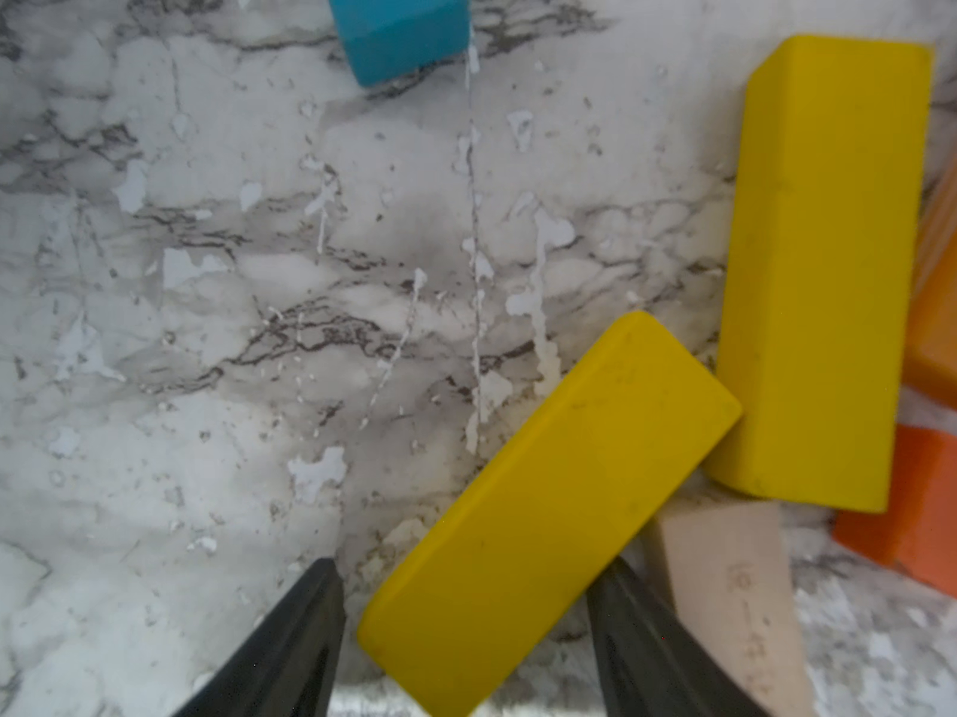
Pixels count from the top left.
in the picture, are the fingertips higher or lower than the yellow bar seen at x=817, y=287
Lower
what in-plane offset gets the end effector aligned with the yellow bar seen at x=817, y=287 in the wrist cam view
Right by 7.6cm and up by 6.2cm
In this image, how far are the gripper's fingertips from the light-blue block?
11.8cm
